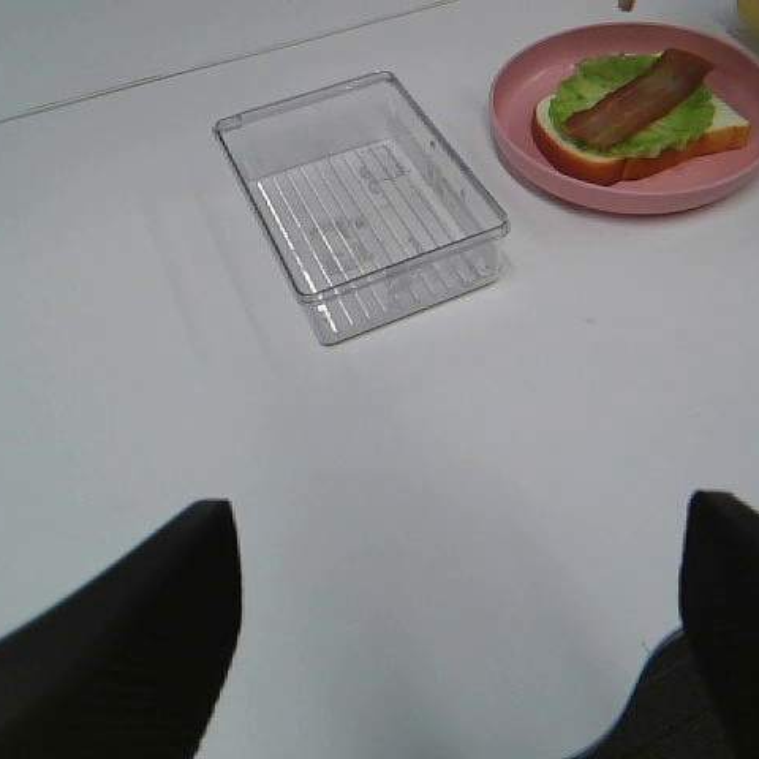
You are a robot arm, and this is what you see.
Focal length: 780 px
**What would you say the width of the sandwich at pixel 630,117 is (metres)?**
0.132

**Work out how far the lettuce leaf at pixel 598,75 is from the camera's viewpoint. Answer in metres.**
0.586

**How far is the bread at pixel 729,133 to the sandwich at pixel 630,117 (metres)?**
0.072

